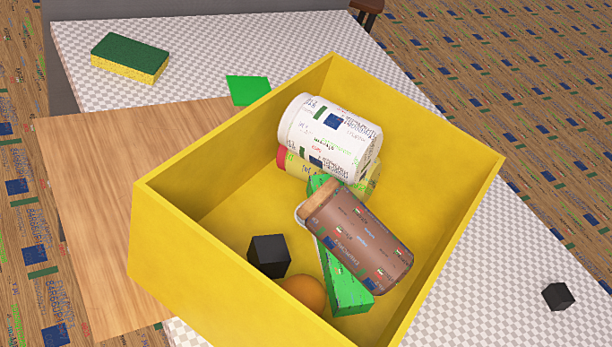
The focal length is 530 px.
1. Looking at this photo, what's the depth of the sponge seen at <129, 58>?
It's 35.0 inches away.
2. How much distance separates the camera from pixel <318, 207>?
That's 24.4 inches.
3. How far away does the jar seen at <330, 137> sit from the point where this was shot?
The depth is 26.1 inches.
4. camera to the tile seen at <247, 89> distance pls
The camera is 37.6 inches from the tile seen at <247, 89>.
5. Now find how far pixel <167, 170> is from the jar seen at <330, 137>.
Roughly 8.2 inches in a straight line.
